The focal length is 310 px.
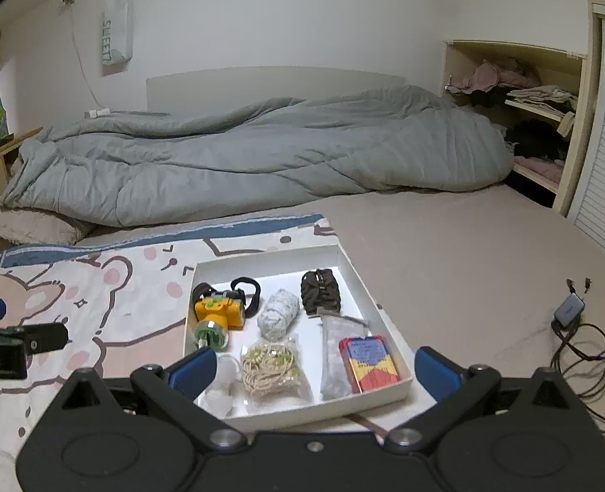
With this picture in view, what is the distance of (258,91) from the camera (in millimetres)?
1184

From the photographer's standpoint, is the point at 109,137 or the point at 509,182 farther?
the point at 509,182

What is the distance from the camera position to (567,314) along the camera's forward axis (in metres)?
0.421

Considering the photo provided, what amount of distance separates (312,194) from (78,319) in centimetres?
68.8

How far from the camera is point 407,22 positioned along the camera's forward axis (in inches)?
44.52

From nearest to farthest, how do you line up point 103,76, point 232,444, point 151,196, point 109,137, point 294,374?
point 232,444 → point 294,374 → point 151,196 → point 109,137 → point 103,76

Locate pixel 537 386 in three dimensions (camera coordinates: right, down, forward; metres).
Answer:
(0.065, 0.038, 0.060)

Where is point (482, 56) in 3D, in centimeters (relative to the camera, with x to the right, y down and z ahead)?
(89.8, -100.5, 115.9)

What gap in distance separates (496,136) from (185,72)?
4.199 ft

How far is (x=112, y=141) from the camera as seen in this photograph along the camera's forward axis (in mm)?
836

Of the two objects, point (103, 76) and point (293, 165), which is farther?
point (103, 76)

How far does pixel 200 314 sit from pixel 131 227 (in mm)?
510

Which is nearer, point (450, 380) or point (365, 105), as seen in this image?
point (450, 380)

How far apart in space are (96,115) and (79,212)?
492 mm

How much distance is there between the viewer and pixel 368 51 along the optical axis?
1.195 metres

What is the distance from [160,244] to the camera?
0.632 m

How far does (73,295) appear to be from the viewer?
1.694 ft

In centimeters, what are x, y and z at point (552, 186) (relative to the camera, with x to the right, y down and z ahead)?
(91.8, -24.8, 84.8)

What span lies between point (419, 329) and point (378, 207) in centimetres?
47.0

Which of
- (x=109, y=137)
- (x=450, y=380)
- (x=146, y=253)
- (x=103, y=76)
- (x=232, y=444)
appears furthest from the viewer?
(x=103, y=76)

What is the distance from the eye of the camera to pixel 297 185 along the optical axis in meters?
0.867

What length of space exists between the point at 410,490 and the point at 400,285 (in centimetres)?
55.3

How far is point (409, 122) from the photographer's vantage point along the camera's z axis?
105.4cm
